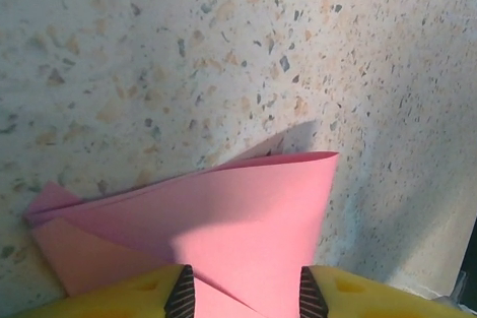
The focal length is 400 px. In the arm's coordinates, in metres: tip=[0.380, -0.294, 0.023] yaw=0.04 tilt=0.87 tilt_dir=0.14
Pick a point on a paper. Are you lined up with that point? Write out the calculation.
Paper: at (242, 219)
Where the gripper would land if lowered straight down: (206, 258)
Offset right in the picture ≈ 0.013 m
Offset up in the picture ≈ 0.005 m
Picture right, in the arm's axes = (cos(yaw), sin(yaw)) = (cos(0.04), sin(0.04)) = (0.999, 0.040)
Picture up, in the arm's axes = (-sin(yaw), cos(yaw)) = (-0.040, 0.999)
Move = offset right · picture right + offset up · picture up = 0.013 · (0.999, 0.040) + 0.005 · (-0.040, 0.999) = (0.013, 0.006) m
Goal = tip + move = (0.380, -0.294) + (0.013, 0.006) = (0.393, -0.288) m
Length of the move = √(0.013² + 0.006²) = 0.014 m
Lined up (within 0.02 m)? 0.014 < 0.02, so yes
